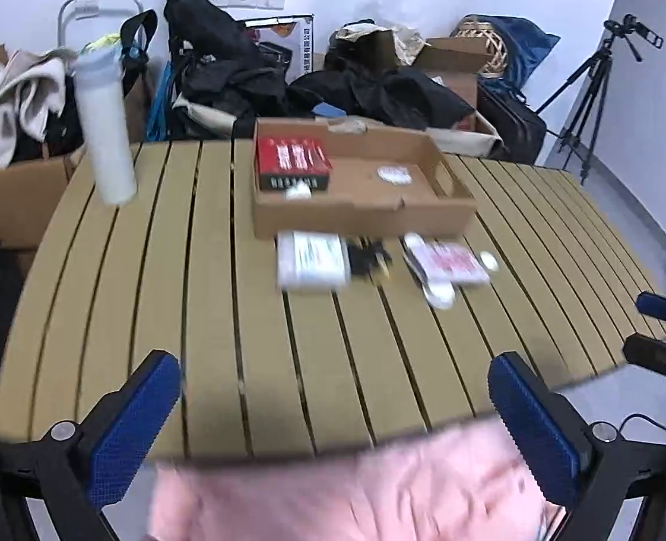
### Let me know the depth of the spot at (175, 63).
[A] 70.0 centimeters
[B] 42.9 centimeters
A

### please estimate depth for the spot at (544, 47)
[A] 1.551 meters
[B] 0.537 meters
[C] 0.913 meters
C

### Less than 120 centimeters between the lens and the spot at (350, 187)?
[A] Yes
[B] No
A

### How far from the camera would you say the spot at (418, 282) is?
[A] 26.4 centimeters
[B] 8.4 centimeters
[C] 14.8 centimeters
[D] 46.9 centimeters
D

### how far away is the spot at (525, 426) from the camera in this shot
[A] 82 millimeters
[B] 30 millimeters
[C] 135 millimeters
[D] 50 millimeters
A

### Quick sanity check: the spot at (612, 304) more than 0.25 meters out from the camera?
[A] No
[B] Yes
B

